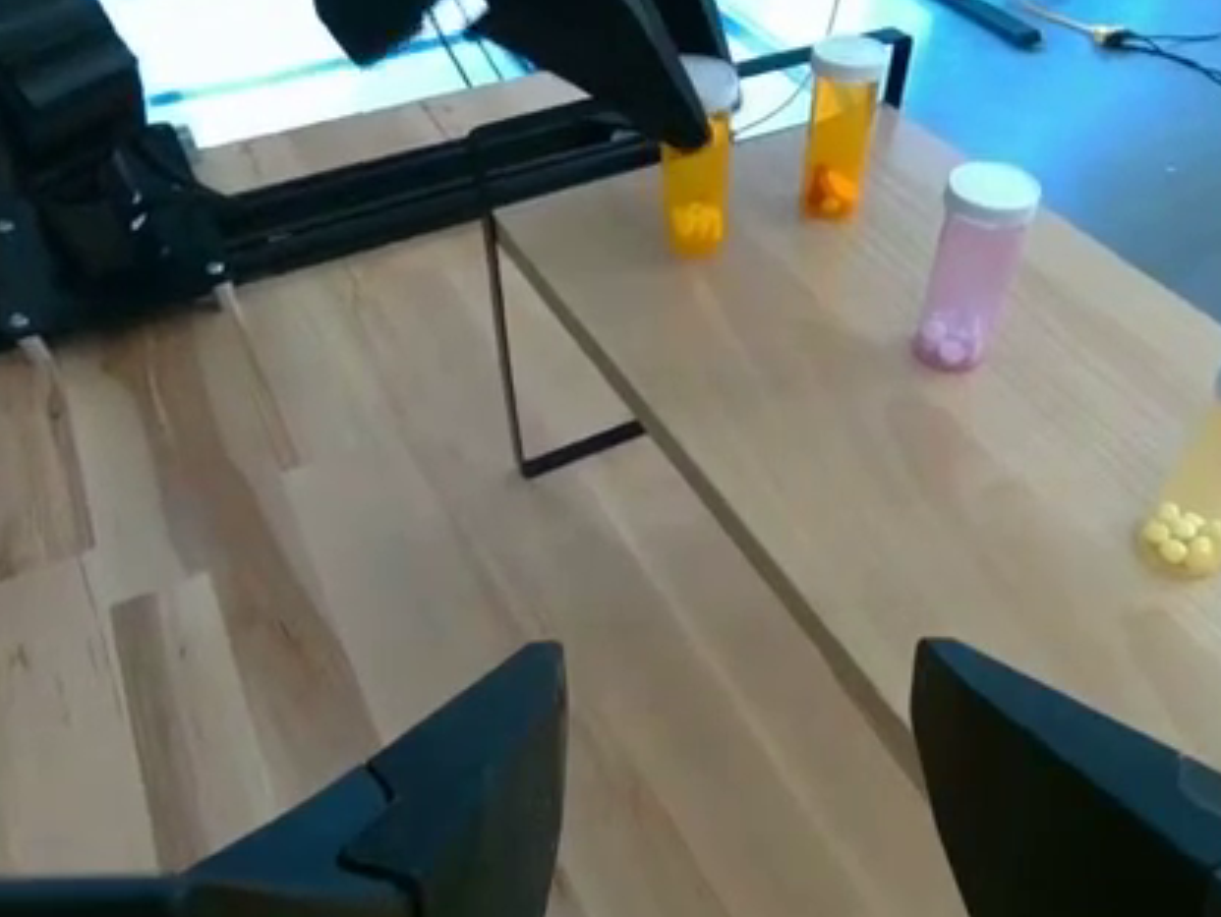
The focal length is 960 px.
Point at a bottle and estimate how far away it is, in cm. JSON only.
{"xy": [989, 187], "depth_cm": 27.4}
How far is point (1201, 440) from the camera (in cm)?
23.6
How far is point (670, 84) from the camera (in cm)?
31.3
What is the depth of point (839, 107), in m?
0.34
